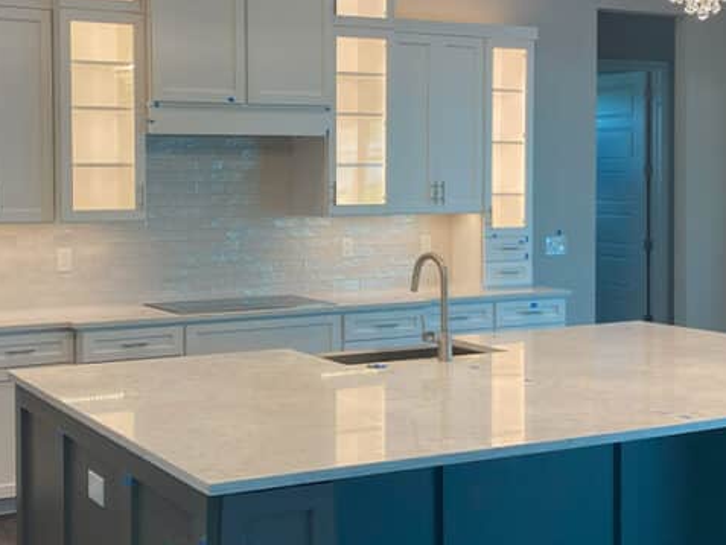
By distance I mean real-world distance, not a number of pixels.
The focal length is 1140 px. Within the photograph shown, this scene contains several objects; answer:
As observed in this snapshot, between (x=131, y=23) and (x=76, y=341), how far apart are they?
154cm

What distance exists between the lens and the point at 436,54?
6.43 m

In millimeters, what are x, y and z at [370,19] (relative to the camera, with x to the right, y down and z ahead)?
(39, -1372, 6158)

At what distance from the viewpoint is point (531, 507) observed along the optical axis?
3.63 meters

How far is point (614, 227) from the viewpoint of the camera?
8.33 m

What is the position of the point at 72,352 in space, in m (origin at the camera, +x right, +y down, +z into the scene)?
(-1.35, 0.37, 5.24)

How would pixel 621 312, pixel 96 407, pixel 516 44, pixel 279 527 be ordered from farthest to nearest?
1. pixel 621 312
2. pixel 516 44
3. pixel 96 407
4. pixel 279 527

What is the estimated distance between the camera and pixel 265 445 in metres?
2.69

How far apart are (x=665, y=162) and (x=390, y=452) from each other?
5.82 metres

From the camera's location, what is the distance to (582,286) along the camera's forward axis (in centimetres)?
744

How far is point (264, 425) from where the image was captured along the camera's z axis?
2906mm

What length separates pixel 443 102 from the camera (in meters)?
6.47

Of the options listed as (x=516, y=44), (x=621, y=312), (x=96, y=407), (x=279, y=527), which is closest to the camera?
(x=279, y=527)

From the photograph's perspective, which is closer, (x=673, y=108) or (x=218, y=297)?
(x=218, y=297)

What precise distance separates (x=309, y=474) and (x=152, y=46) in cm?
339

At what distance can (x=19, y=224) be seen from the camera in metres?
5.39

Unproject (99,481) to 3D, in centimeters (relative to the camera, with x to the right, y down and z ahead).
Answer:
(-72, 57, 312)

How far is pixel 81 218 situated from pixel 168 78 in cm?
79

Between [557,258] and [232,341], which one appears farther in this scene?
[557,258]

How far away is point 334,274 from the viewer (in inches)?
258

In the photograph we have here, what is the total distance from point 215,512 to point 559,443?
861 mm

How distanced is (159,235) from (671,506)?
3047 millimetres

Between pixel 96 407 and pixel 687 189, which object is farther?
pixel 687 189
